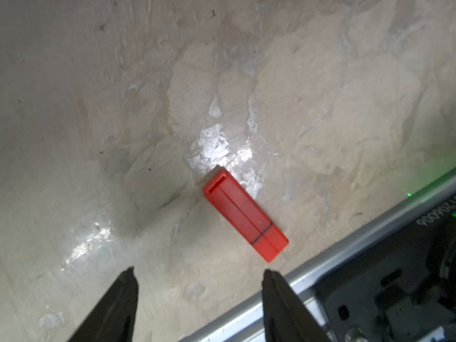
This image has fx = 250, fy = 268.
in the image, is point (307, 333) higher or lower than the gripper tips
lower
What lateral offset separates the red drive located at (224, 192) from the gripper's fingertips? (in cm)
right 1.1 centimeters
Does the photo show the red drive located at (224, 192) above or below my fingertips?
above
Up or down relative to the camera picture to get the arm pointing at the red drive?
up
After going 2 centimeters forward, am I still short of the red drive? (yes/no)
yes
